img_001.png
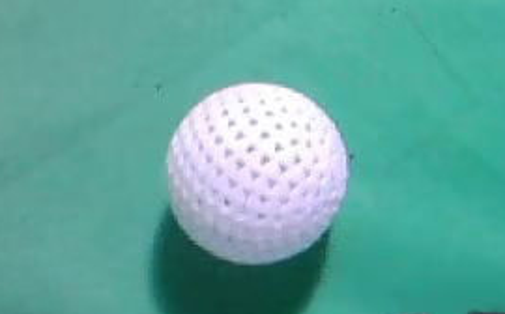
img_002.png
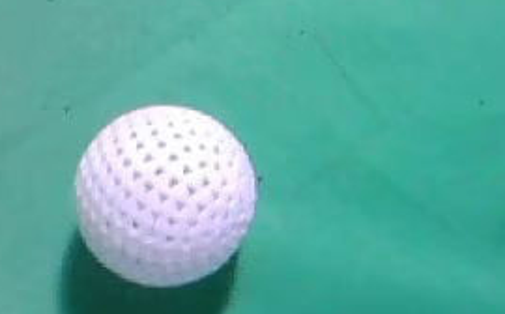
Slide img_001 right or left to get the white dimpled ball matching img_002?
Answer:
left
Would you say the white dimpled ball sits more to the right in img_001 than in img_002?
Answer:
yes
